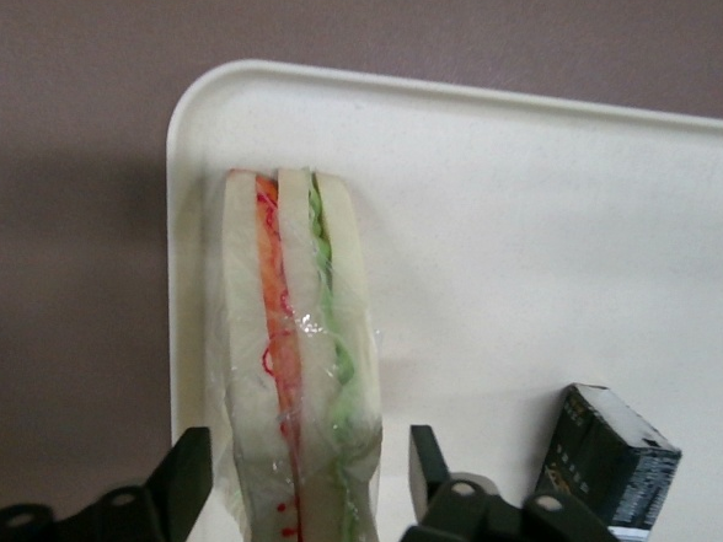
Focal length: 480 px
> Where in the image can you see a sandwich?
(x=303, y=390)
